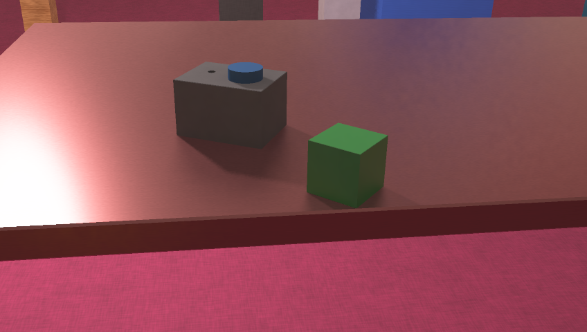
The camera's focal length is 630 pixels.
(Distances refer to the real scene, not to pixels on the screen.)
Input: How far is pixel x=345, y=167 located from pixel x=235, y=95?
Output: approximately 6.0 inches
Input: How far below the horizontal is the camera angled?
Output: approximately 25 deg
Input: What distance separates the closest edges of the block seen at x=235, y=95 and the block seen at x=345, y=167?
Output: approximately 3.3 inches
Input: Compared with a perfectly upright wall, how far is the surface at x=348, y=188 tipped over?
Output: approximately 0 deg
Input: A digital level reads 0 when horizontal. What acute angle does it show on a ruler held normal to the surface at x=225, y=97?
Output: approximately 0 deg
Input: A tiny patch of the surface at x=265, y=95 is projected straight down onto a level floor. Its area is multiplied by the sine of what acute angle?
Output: approximately 0 deg
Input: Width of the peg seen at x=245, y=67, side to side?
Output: approximately 1.4 inches
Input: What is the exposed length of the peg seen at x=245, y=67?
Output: approximately 0.4 inches
